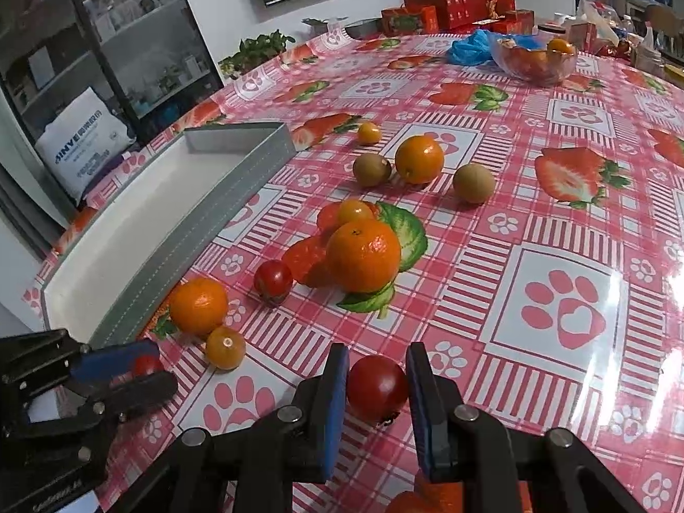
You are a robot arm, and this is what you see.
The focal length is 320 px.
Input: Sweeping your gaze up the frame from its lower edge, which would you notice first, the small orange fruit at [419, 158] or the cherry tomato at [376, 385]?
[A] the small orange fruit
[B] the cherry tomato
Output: B
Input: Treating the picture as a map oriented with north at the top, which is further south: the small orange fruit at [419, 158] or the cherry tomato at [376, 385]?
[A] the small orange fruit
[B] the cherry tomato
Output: B
